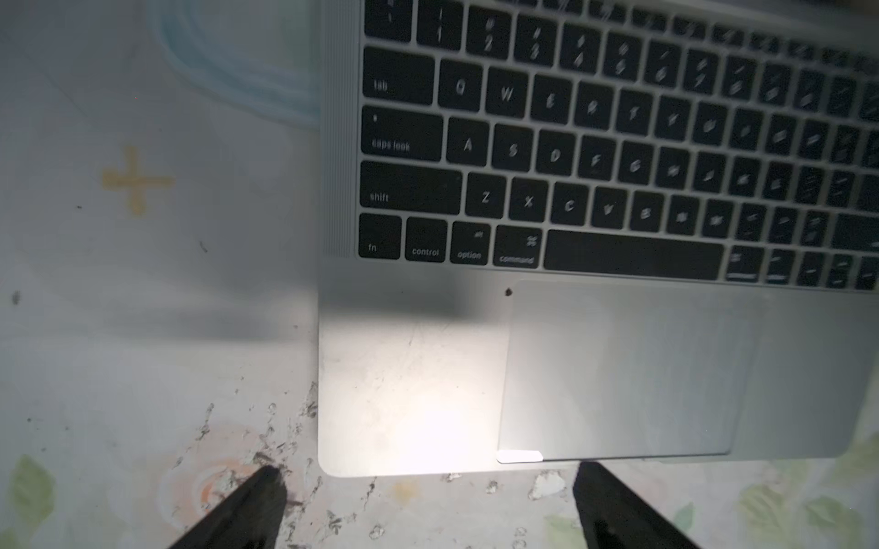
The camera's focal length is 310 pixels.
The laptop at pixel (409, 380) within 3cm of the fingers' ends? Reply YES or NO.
NO
